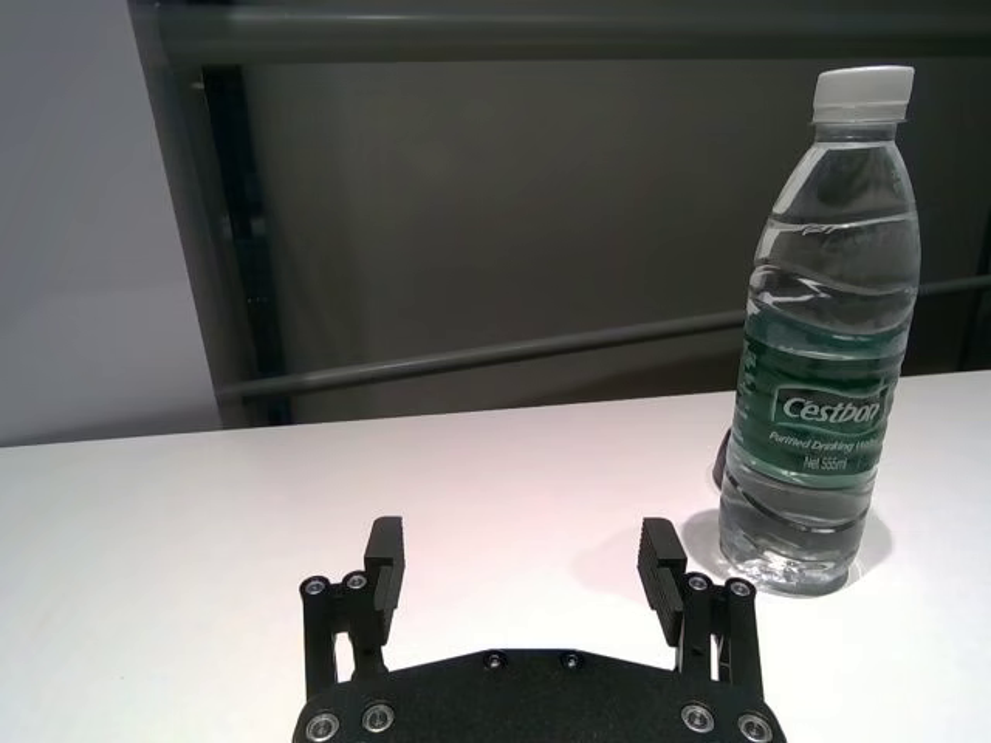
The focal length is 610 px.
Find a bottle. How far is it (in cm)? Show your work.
Position in the image: (821, 355)
Endpoints: (772, 592), (877, 67)
Apparent size = sqrt((877 - 772)**2 + (592 - 67)**2) = 535 px
True size ~ 22.2 cm
Depth = focal length * true size / apparent size = 610 * 22.2 / 535 = 25.3 cm
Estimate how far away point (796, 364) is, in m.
0.244
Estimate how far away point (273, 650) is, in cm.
26.4
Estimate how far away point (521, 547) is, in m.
0.324
